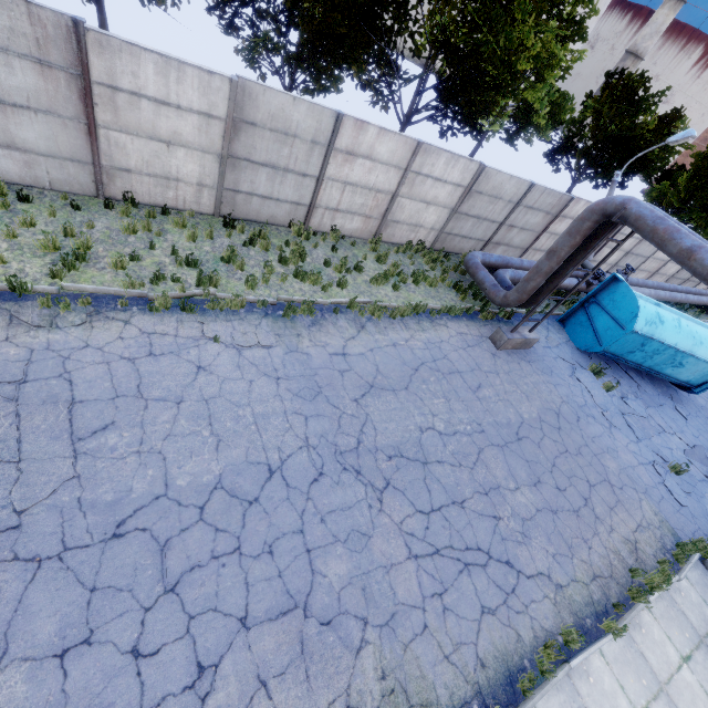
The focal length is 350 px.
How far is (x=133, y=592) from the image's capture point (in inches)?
183

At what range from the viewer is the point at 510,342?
39.0 feet

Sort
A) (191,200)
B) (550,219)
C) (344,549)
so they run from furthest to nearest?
(550,219), (191,200), (344,549)

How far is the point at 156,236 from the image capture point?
9.31 metres

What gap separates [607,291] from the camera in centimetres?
1358

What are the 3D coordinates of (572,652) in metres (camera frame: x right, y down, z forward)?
(3.90, 5.33, 6.32)

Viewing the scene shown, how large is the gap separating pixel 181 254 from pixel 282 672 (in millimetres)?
8897

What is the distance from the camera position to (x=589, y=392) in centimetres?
1245

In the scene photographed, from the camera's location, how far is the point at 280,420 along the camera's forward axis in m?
7.14

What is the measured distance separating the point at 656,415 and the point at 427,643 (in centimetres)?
1292

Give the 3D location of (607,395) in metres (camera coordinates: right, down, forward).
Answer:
(9.24, 1.51, 12.89)

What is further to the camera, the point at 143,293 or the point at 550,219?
the point at 550,219

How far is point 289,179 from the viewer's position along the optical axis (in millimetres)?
10820

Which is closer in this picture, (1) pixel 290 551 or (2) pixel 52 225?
(1) pixel 290 551

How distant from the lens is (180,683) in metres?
4.29

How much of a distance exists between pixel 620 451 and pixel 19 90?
17.7m

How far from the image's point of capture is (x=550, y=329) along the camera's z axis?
1471 centimetres

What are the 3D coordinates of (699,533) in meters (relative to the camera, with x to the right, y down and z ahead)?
(9.54, 4.96, 9.77)

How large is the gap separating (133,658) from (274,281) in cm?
806

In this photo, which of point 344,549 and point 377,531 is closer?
point 344,549

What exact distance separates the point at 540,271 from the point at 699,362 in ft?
28.1

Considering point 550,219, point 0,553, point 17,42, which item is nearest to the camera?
point 0,553

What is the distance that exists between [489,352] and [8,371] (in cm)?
1179
